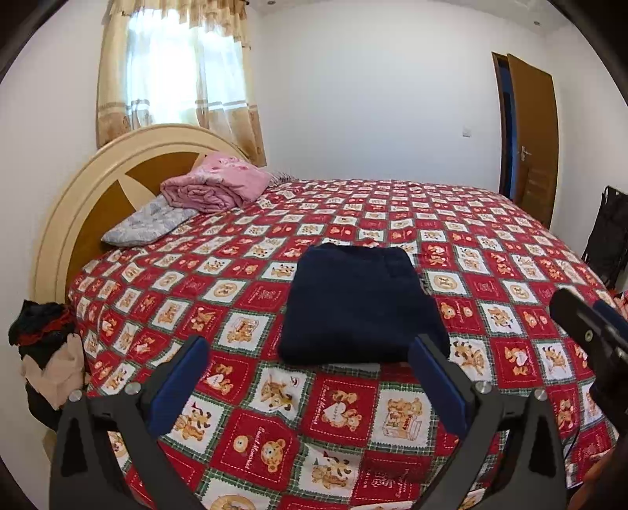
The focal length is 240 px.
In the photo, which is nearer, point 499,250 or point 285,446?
point 285,446

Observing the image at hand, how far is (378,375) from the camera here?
0.290 metres

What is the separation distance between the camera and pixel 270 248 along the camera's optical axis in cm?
66.1

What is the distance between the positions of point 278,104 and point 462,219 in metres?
2.039

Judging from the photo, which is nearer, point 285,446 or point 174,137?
point 285,446

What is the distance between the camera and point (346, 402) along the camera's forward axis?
27.1 cm

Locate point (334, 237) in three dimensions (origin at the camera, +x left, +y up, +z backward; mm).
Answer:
(-78, 89, -694)

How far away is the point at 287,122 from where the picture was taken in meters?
2.019

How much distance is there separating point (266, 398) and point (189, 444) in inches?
4.92

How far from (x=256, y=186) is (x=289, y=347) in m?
1.137

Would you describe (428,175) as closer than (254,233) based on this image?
No

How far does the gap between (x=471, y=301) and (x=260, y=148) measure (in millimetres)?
2075

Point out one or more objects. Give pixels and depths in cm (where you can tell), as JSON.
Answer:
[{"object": "headboard", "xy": [114, 165], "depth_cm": 79.4}, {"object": "bed", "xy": [490, 251], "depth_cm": 53.3}, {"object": "rolled pink blanket", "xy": [216, 182], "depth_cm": 105.3}, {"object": "folded dark blue sweater", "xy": [362, 304], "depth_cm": 34.1}, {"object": "pale pillow", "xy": [146, 223]}]

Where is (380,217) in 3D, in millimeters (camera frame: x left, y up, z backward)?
(-266, 181, -827)

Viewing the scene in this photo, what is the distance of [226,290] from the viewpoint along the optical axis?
0.488 metres

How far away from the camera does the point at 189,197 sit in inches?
42.10

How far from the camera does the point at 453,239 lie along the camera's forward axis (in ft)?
1.978

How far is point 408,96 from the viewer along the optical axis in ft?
5.560
